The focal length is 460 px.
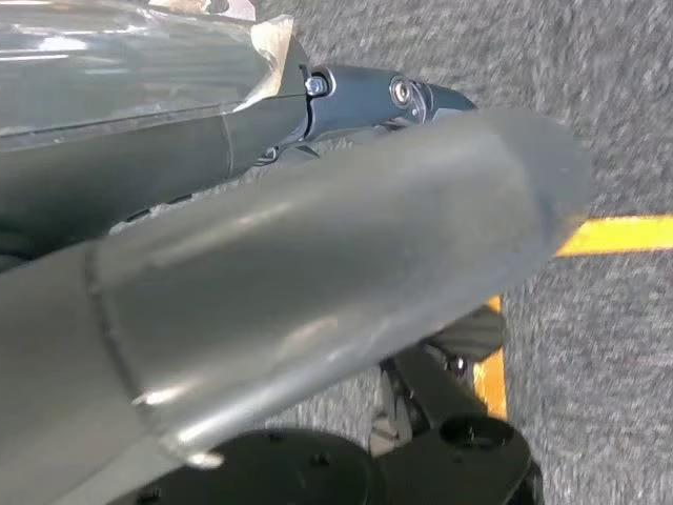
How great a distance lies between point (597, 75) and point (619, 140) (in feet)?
0.13

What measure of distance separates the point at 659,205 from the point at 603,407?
13.4 centimetres

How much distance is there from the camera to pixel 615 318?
27.0cm

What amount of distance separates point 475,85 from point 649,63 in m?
0.10

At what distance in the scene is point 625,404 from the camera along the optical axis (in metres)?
0.28

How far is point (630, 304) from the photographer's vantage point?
0.27 m

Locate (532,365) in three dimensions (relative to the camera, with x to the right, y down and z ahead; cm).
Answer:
(13.1, 7.5, 29.1)

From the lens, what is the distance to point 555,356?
0.937 ft

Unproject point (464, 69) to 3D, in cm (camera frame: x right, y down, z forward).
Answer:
(8.1, -11.5, 28.1)

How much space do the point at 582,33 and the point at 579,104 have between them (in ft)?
0.14

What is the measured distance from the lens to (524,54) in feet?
0.88

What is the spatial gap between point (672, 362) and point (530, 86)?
19.3cm

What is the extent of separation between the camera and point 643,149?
0.831 ft

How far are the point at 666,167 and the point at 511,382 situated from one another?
165 millimetres

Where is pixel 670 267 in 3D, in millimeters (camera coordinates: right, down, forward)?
(203, 9, 256)

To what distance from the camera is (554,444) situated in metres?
0.29

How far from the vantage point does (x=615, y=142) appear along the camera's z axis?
0.26 m

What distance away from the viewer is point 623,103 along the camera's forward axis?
0.833 ft
